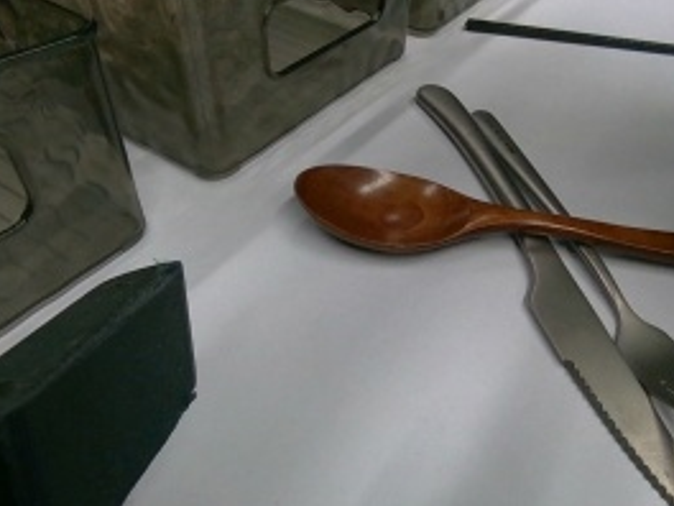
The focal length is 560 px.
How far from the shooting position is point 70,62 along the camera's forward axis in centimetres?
16.1

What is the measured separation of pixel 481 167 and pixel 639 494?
141 mm

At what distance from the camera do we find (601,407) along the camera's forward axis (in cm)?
16.0

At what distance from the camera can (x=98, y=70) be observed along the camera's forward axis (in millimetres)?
169

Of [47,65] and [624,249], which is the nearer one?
[47,65]

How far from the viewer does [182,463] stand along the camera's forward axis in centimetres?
15.5

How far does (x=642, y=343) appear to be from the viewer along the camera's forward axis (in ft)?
0.574

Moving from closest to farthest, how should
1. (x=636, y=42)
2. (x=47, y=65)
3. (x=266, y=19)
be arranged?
1. (x=47, y=65)
2. (x=266, y=19)
3. (x=636, y=42)

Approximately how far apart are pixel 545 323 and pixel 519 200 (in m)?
0.061

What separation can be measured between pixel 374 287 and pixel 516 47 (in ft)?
0.692

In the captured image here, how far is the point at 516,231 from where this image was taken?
0.667 feet

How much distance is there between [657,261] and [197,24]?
0.190 m

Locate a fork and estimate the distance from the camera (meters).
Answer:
(636,333), 0.178 meters

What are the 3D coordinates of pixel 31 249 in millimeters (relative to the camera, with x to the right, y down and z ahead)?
(-90, -1, 179)

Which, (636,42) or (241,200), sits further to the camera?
(636,42)

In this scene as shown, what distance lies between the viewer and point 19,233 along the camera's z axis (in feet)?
0.568

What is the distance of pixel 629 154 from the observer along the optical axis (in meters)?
0.253

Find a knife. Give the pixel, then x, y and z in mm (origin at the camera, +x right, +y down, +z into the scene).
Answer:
[583,361], at (80, 35, 170)

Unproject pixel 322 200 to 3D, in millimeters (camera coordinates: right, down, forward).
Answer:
(-4, -19, 205)

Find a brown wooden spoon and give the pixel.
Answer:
(419, 210)
